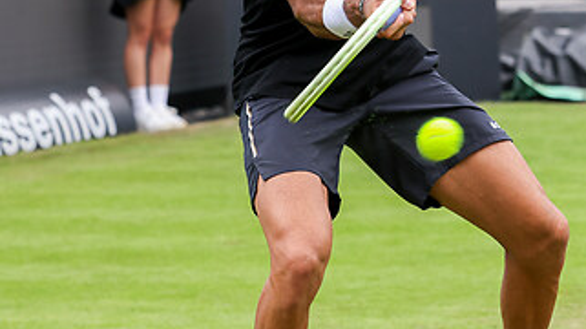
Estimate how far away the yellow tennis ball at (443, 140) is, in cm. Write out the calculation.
Opposite edges: (415, 139), (464, 139)
Physical size ≈ 13.0 cm
Size in pixels = 464 - 415 = 49 px
Focal length ≈ 1750 px
Depth = focal length * physical size / size in pixels = 1750 * 13.0 / 49 = 464.3 cm
